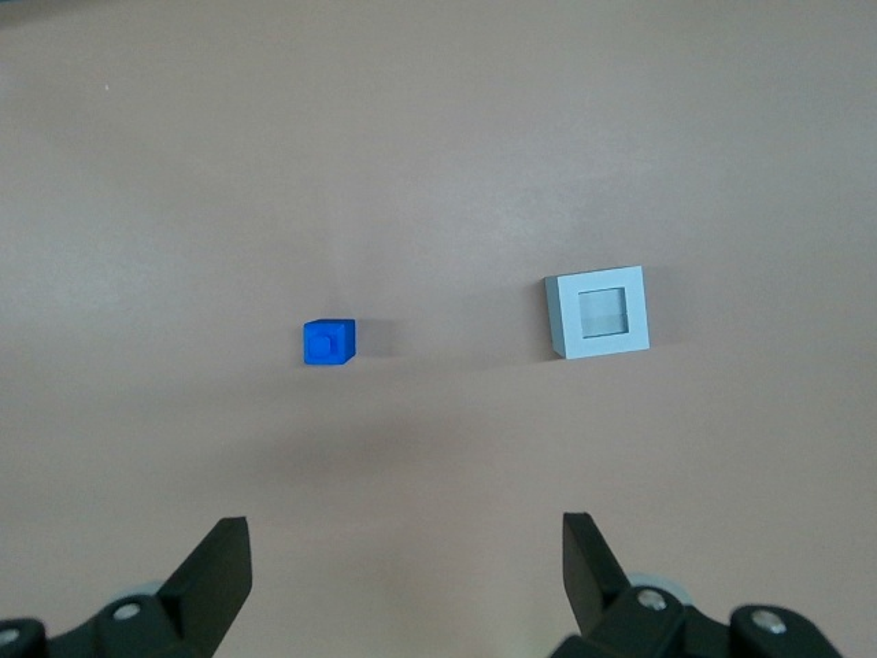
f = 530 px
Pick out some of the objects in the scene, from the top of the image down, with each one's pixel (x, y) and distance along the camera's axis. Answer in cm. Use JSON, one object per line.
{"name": "light blue square block", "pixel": [603, 311], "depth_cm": 57.1}
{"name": "blue cube", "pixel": [325, 342], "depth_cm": 57.5}

